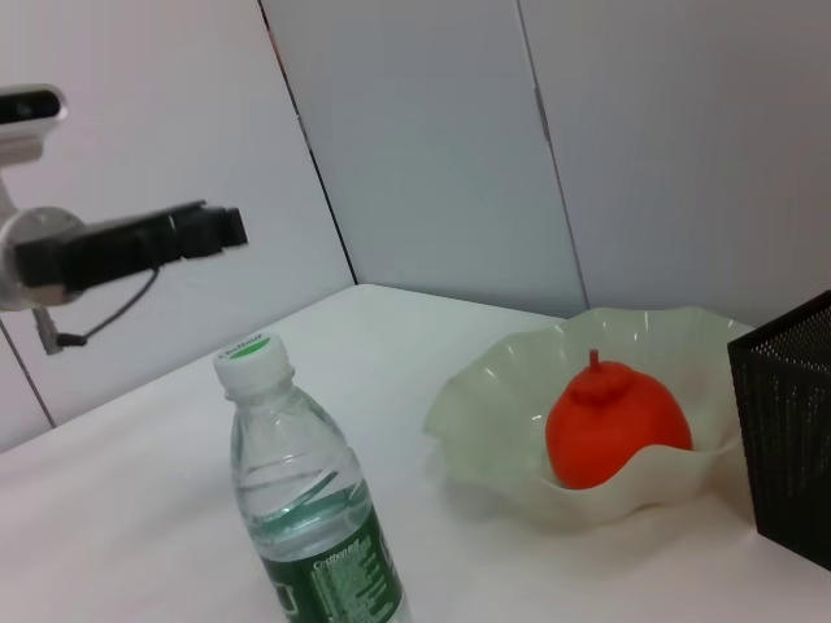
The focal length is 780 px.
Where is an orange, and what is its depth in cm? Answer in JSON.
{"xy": [617, 421], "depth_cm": 45.4}
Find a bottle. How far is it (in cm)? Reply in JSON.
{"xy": [318, 521], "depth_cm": 36.0}
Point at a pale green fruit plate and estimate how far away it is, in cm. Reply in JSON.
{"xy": [487, 415], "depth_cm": 54.7}
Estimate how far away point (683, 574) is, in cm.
40.2
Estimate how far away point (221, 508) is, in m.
0.599
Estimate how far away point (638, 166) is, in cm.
63.2
